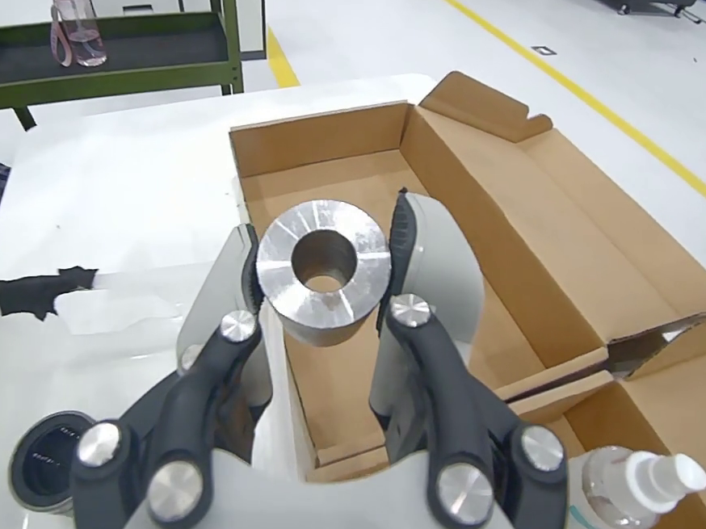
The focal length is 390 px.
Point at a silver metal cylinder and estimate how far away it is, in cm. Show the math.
Position in the image: (274, 260)
Opposite edges: (288, 210), (360, 322)
Apparent size = sqrt((360 - 288)^2 + (322 - 210)^2) = 133 px
Real size ≈ 3.8 cm
Depth = focal length * real size / apparent size = 390 * 3.8 / 133 = 11.1 cm
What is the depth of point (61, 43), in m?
0.959
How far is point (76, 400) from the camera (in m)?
0.293
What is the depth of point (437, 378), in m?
0.075
